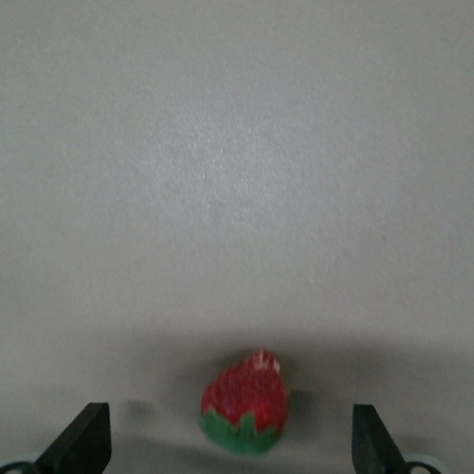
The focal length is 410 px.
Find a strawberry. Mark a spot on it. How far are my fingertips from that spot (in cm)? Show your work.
Where the fingertips would meet: pixel (232, 413), depth ~ 16.4 cm
Strawberry: pixel (244, 404), depth ~ 13.8 cm
Forward = object depth - fingertip depth = 13.8 - 16.4 = -2.6 cm
Right of the fingertips ~ 0.6 cm
Down from the fingertips ~ -1.3 cm
Total distance = sqrt(forward**2 + right**2 + down**2) = sqrt((-2.6)**2 + 0.6**2 + (-1.3)**2) = 3.0 cm
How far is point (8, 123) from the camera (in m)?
0.168
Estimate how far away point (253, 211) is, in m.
0.163
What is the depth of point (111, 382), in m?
0.164
